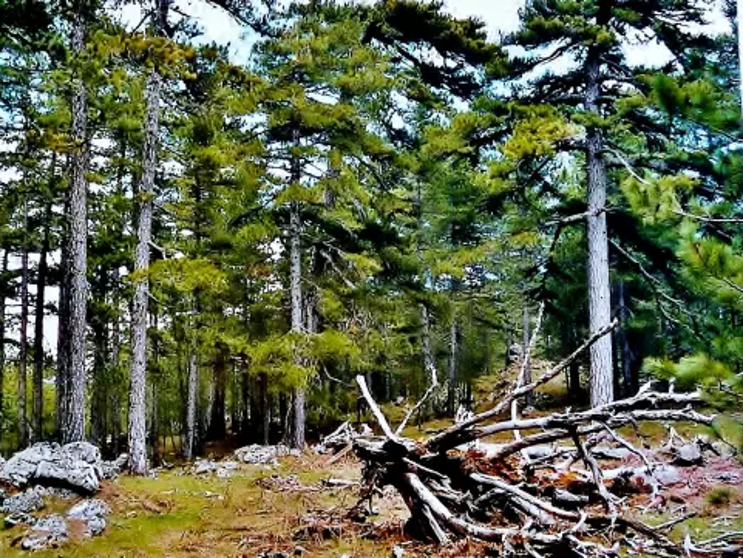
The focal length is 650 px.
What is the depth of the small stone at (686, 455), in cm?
763.3
